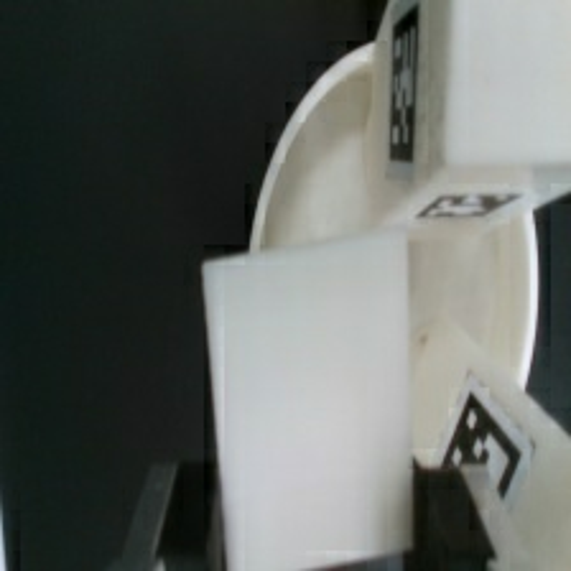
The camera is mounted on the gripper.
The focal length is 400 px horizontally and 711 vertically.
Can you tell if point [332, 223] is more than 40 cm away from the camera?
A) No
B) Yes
A) No
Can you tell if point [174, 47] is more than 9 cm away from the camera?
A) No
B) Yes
B) Yes
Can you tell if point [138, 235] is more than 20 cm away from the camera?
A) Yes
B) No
B) No
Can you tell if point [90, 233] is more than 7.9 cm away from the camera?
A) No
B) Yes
B) Yes
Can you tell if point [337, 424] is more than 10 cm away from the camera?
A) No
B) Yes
A) No
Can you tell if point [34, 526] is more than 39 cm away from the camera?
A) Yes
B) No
B) No
